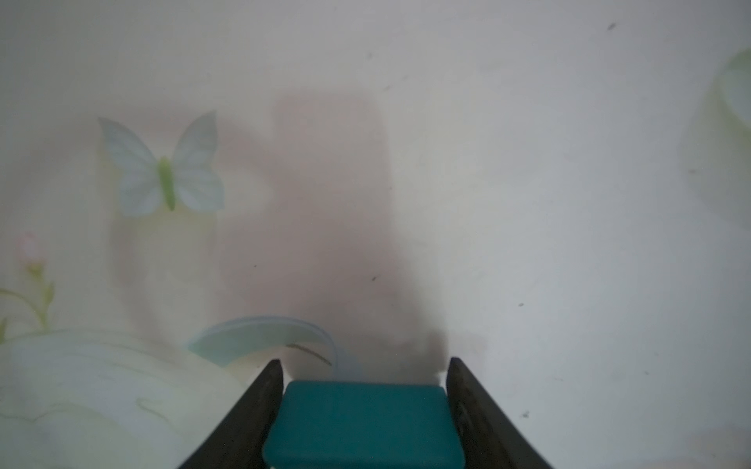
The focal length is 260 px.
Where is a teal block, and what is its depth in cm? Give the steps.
Location: (350, 425)
Endpoints: (273, 425), (453, 425)
Size in pixels = 453 − 273 = 180 px
Physical size ≈ 5.5 cm
Depth = focal length × physical size / size in pixels = 260 × 5.5 / 180 = 7.9 cm
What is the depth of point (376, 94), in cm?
8.6
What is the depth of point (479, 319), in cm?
9.9
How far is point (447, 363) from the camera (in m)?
0.102
